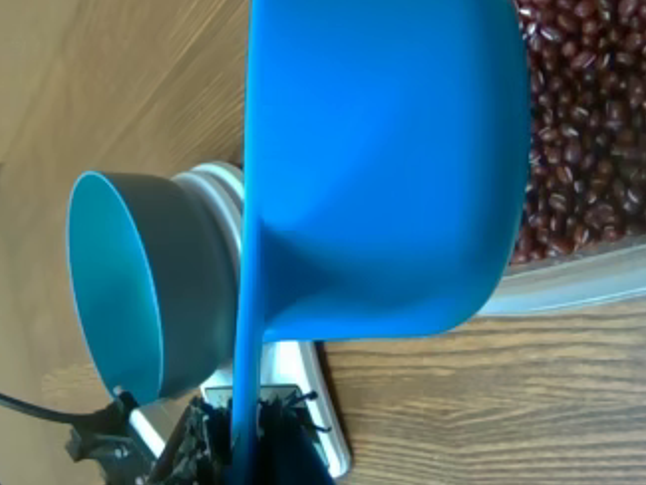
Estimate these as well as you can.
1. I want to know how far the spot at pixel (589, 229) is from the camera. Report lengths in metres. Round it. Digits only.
0.22
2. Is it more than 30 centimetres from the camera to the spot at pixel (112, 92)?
yes
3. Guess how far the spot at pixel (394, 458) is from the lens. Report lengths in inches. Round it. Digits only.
15
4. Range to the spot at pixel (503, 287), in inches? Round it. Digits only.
9
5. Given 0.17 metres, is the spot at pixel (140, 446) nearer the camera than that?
no
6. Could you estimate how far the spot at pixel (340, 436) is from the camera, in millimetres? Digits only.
406
